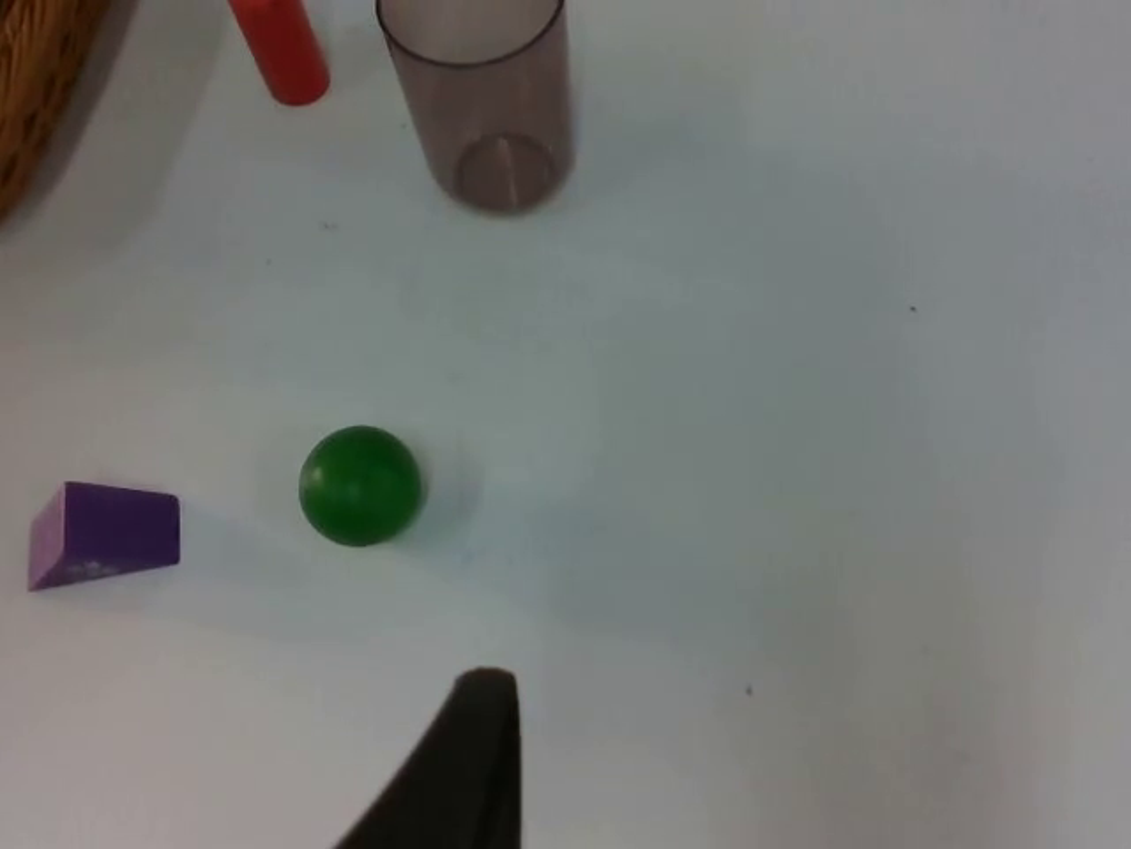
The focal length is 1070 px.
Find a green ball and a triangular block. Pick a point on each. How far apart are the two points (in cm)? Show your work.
Green ball: pixel (363, 487), depth ≈ 38.3 cm
Triangular block: pixel (105, 536), depth ≈ 39.5 cm
Offset across the image ≈ 9.7 cm
Depth offset = 39.5 - 38.3 = 1.2 cm
Straight-line distance = √(offset across the image² + depth offset²) = √(9.7² + 1.2²) = 9.8 cm
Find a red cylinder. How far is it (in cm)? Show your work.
Pixel: (280, 50)
Opposite edges: (255, 59), (313, 33)
Apparent span = √((313 - 255)² + (59 - 33)²) = 64 px
Real span ≈ 2.8 cm
Distance = focal length · real span / apparent span = 1070 · 2.8 / 64 = 46.8 cm
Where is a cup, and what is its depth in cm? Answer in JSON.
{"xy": [481, 98], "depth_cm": 39.6}
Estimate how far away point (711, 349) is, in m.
0.437
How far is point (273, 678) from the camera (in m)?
0.394
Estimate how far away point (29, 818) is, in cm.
38.0
